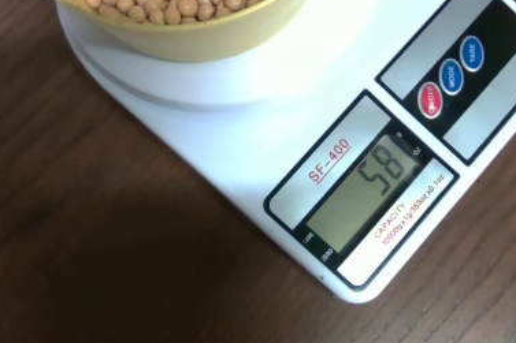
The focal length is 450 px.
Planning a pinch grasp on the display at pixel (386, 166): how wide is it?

around 1.8 centimeters

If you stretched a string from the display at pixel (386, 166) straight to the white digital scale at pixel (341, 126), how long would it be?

around 2.5 centimeters

